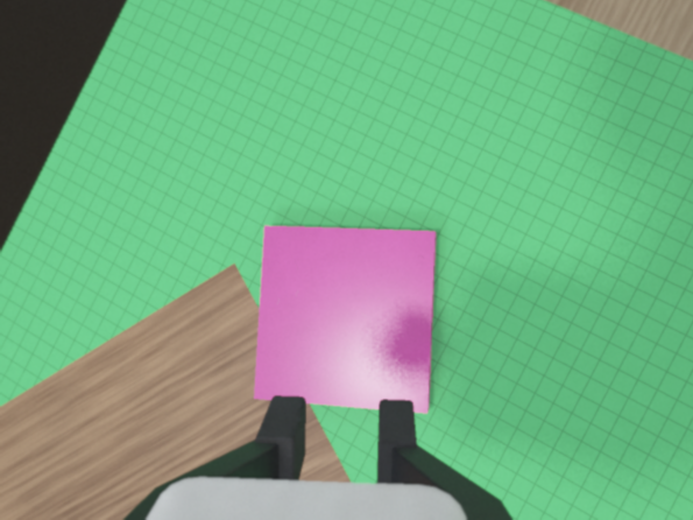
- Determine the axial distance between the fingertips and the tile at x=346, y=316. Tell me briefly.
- 11.2 cm forward.
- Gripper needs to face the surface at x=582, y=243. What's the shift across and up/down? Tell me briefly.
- Shift it 9.8 cm to the right and 2.8 cm up.
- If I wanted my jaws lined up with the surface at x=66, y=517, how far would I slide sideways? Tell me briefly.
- About 14.5 cm to the left.
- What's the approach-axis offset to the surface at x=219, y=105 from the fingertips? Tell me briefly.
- 15.8 cm.
